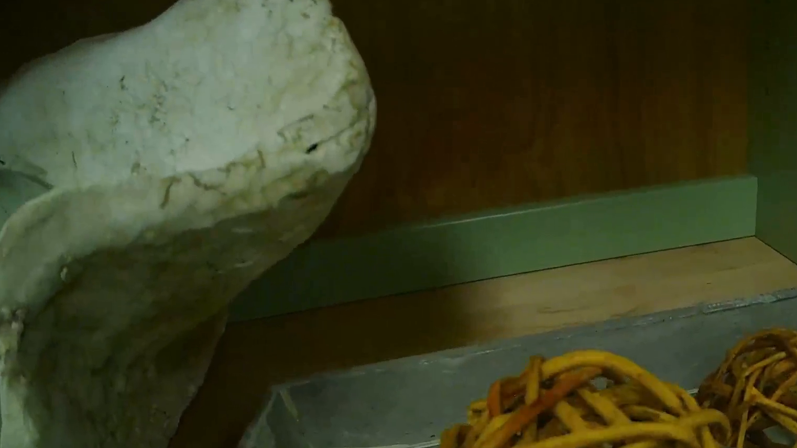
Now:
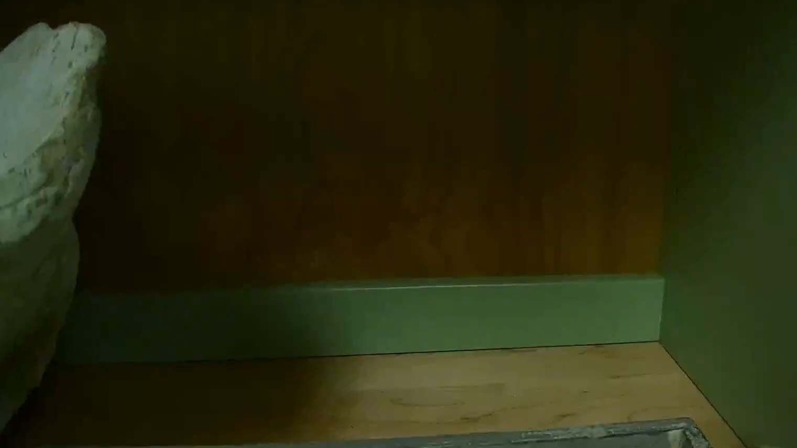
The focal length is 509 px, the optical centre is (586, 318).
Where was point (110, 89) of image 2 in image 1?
hidden
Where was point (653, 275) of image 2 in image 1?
[745, 175]
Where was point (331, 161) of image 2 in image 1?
[446, 101]
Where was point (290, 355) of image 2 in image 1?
[428, 287]
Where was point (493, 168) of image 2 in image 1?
[594, 90]
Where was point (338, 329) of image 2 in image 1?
[470, 257]
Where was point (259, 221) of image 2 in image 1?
[383, 166]
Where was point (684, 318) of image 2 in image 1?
[783, 209]
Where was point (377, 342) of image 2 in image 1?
[506, 265]
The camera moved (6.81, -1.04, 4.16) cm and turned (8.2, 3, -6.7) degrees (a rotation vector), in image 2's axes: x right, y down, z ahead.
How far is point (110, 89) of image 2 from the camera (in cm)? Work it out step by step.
Match in image 1: hidden, so can't triangulate
Estimated depth: about 27.9 cm
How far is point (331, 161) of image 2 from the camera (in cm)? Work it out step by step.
Match in image 1: (446, 101)
Lens distortion: too large to triangulate
Estimated depth: about 33.1 cm
